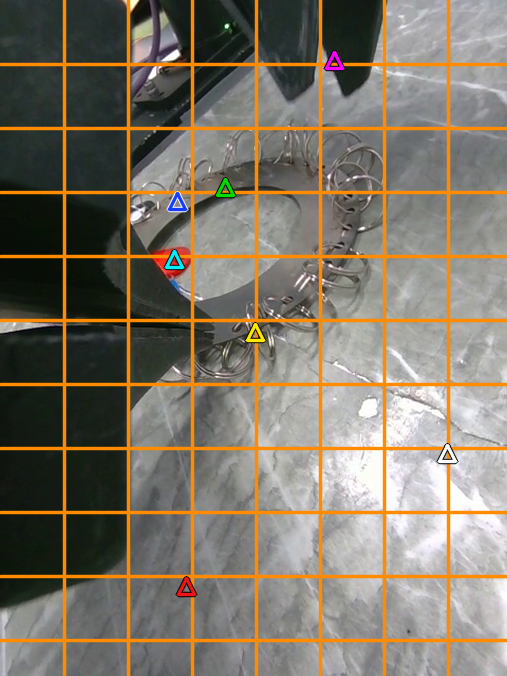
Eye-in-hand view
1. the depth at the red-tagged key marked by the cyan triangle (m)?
0.219
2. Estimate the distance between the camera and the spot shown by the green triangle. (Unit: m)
0.240
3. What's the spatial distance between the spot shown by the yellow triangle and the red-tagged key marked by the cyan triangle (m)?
0.081
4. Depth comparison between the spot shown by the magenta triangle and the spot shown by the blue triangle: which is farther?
spot shown by the blue triangle
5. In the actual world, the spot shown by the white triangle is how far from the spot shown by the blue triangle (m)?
0.208
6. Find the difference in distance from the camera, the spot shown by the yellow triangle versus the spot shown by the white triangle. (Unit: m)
0.050
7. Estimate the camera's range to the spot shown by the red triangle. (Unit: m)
0.120
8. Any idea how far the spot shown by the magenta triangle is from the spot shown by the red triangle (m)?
0.223
